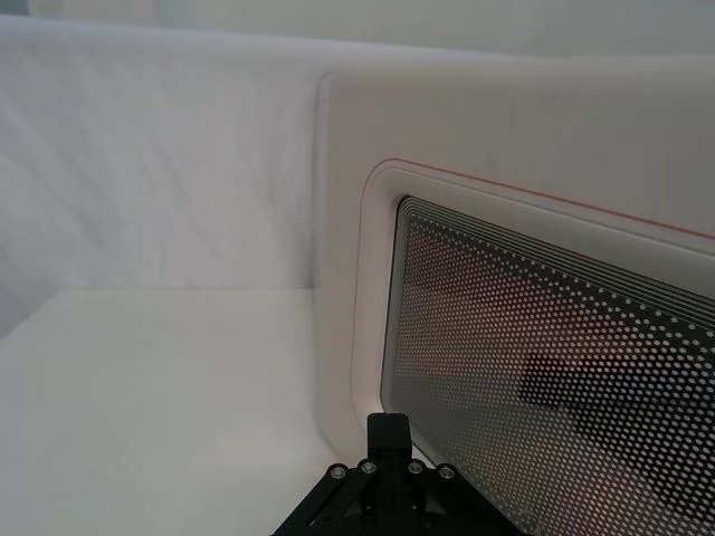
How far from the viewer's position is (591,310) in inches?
5.73

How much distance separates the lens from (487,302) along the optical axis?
18.2 centimetres

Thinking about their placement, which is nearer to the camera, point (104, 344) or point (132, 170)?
point (104, 344)

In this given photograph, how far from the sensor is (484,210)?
16.8cm

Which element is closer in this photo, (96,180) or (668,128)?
(668,128)

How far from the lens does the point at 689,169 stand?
11.1 cm

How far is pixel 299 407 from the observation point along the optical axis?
36.6 centimetres

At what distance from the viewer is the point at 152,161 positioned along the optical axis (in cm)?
48.4

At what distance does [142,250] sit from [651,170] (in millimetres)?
526

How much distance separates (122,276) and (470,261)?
478 mm

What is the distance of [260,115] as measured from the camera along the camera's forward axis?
0.484m

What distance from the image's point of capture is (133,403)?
1.160ft

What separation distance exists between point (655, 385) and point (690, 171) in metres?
0.064

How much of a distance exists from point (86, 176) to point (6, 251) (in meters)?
0.131

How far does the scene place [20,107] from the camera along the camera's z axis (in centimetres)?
44.4

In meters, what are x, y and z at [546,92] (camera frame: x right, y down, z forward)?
(0.058, -0.055, 0.138)

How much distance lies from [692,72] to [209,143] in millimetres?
462

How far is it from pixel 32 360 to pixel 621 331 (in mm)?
460

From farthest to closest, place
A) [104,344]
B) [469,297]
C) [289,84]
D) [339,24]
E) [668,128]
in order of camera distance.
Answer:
[339,24], [289,84], [104,344], [469,297], [668,128]

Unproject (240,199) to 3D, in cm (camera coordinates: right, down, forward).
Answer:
(-14.2, -8.0, 51.7)

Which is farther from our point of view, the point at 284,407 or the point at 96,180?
the point at 96,180

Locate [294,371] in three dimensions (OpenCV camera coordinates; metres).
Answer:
(-0.063, 0.096, 0.411)

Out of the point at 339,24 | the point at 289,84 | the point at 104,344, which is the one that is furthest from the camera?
the point at 339,24
